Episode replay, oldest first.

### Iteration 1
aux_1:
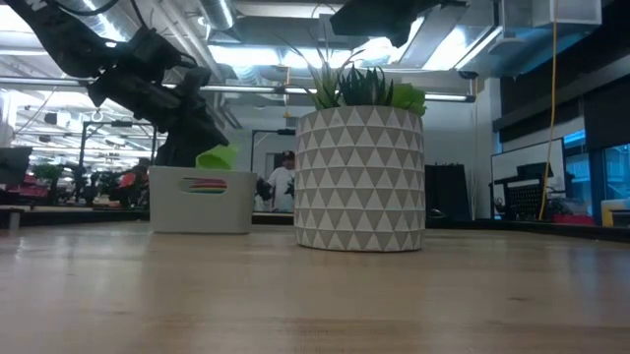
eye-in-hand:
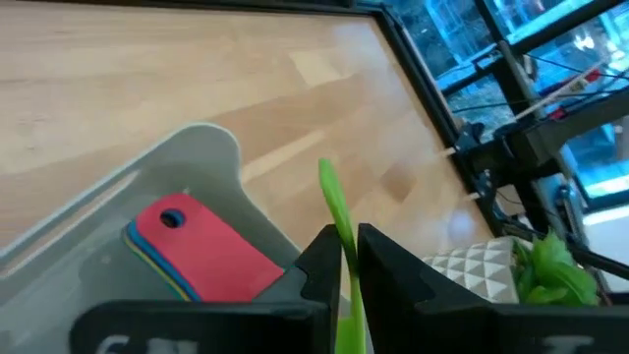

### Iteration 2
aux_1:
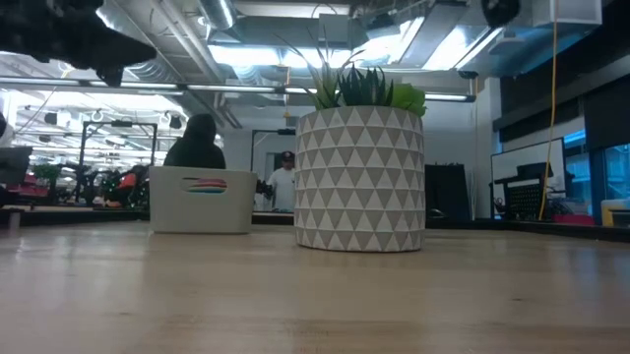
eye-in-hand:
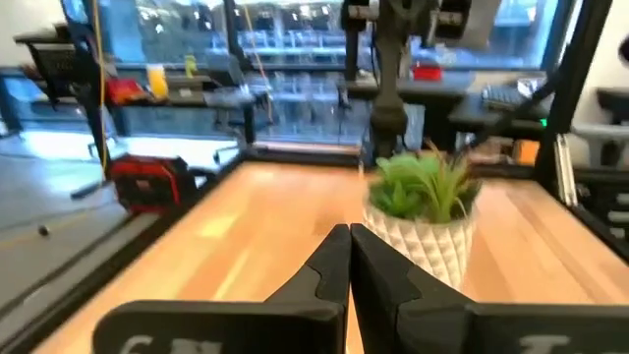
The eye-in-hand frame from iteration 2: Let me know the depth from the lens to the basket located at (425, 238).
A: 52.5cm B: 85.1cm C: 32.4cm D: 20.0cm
C
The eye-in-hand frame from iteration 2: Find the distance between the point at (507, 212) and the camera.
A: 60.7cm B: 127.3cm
A
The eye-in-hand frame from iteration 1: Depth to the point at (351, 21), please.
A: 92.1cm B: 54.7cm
B
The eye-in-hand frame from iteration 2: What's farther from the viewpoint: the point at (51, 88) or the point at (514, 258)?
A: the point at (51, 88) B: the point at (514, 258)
A
